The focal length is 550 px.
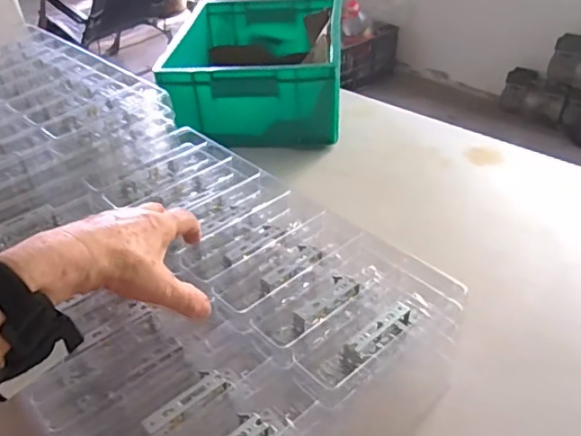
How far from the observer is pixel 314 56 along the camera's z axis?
972mm

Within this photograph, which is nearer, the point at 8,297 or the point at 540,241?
the point at 8,297

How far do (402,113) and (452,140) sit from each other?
127 millimetres

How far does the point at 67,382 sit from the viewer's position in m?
0.45

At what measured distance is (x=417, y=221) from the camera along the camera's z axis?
808 mm

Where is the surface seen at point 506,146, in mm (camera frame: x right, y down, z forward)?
(352, -118, 929)

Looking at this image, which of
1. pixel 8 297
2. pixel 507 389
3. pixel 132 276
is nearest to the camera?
pixel 8 297

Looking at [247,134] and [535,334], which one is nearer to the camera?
[535,334]

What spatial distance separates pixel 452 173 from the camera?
2.867ft

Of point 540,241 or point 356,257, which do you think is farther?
point 540,241

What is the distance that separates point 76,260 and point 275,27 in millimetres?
982

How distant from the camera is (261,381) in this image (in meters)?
0.44

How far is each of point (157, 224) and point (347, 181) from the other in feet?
1.58

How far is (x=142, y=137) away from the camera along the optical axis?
752 mm

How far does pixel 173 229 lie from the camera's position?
468mm

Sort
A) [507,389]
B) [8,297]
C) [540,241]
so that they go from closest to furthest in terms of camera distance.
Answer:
[8,297], [507,389], [540,241]

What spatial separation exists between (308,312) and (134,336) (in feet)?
0.51

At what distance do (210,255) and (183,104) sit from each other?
42.8 cm

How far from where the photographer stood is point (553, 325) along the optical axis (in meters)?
0.64

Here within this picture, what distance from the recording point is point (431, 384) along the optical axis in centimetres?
54.6

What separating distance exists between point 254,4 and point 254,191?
0.71 m

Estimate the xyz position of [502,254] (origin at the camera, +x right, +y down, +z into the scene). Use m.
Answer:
(0.277, 0.047, 0.750)

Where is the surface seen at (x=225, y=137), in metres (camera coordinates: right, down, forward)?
(-0.116, -0.141, 0.956)
